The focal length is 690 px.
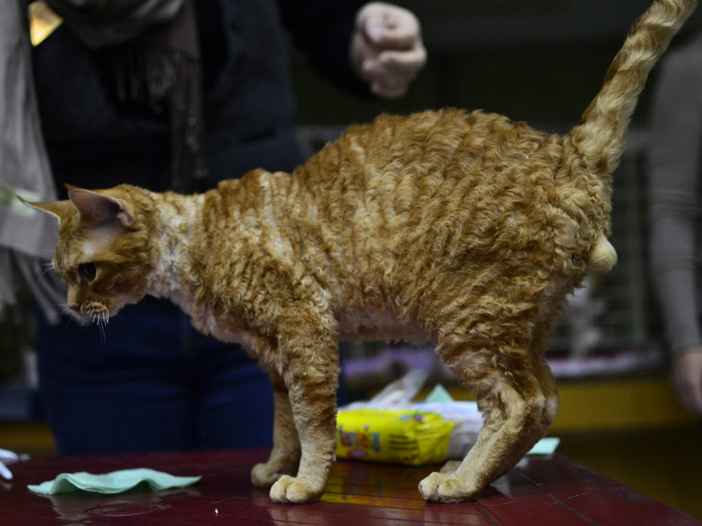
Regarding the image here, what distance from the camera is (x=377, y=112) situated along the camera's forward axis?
4.35 meters

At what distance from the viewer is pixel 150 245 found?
0.87 m

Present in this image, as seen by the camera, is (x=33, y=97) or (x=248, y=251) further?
(x=33, y=97)

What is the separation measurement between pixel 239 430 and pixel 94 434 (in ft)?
0.83

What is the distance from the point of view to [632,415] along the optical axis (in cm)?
223

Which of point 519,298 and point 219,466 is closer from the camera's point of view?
point 519,298

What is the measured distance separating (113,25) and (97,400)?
61 cm

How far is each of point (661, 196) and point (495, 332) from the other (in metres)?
0.91

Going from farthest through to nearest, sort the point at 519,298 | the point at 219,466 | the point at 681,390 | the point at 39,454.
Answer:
the point at 39,454 → the point at 681,390 → the point at 219,466 → the point at 519,298

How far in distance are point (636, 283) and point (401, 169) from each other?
2.63 m

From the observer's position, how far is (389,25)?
1106mm

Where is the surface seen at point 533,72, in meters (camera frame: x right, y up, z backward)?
(1.15, 1.19, -4.29)

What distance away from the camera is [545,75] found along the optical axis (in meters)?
4.26

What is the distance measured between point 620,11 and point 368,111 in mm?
1548

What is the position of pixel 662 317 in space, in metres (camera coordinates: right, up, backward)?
(0.67, -0.12, -1.47)

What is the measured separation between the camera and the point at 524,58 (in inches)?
169

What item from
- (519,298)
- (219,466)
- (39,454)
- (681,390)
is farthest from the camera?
(39,454)

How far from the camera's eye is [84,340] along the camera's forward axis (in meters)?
1.19

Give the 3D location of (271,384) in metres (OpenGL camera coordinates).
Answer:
(-0.12, -0.19, -1.07)

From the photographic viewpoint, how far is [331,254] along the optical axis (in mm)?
836

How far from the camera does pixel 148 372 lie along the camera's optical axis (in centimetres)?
119

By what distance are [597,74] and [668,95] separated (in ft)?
9.46
